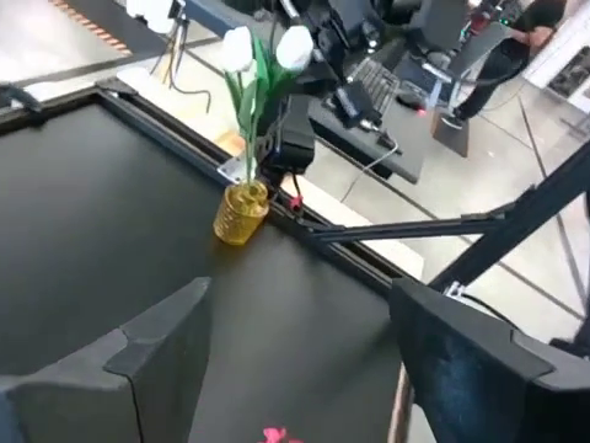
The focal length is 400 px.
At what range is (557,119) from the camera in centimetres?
549.7

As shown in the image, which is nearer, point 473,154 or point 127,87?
point 127,87

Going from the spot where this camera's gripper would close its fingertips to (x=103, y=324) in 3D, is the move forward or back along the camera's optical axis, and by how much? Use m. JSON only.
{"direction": "forward", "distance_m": 0.344}

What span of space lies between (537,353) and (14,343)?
479 millimetres

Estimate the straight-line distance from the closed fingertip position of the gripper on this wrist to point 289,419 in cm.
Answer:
43.4

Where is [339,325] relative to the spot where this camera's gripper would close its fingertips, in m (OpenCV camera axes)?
(0.067, 0.143, 0.521)

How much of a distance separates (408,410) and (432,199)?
271.3 centimetres

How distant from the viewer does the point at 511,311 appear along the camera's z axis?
2.564 metres

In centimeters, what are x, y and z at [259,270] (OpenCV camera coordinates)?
(-5.7, 7.7, 63.2)

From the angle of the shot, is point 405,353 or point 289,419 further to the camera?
point 289,419

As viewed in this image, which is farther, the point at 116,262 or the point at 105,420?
the point at 116,262

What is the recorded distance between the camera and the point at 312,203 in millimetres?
809

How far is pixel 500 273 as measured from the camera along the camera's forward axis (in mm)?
2825

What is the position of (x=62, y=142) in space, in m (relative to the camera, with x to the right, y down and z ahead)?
(-0.380, -0.129, 0.621)

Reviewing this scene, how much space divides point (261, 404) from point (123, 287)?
0.227m

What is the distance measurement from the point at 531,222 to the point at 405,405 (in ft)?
1.033

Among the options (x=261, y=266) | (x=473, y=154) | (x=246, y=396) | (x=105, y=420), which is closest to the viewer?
(x=105, y=420)

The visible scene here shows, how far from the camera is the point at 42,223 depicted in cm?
50.6

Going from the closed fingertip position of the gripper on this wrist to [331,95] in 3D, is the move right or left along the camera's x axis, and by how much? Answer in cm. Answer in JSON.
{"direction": "right", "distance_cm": 4.1}

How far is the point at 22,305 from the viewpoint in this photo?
16.67 inches

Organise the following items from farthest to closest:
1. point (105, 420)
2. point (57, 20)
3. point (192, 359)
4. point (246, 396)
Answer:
point (57, 20) → point (246, 396) → point (192, 359) → point (105, 420)

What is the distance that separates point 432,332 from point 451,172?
12.631 feet

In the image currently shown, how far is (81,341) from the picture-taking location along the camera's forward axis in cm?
42.9

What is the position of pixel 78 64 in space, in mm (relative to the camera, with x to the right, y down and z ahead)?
(-1276, -922, 2248)

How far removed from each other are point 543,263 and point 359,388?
322.7cm

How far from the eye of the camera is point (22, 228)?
19.16 inches

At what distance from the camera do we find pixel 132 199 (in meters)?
0.606
